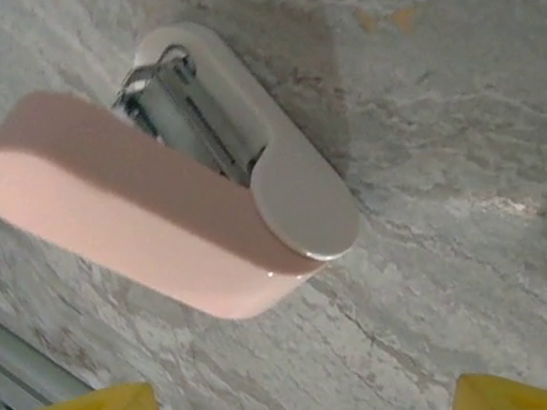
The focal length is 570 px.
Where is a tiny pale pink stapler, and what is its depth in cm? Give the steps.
Position in the image: (204, 196)
Opposite edges: (86, 101), (264, 309)
Apparent span = sqrt((264 - 86)^2 + (309 - 101)^2) = 274 px
True span ≈ 5.1 cm
Depth = focal length * true span / apparent span = 570 * 5.1 / 274 = 10.6 cm
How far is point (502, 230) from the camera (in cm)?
11.2
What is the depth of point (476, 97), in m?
0.105
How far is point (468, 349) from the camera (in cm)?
12.7
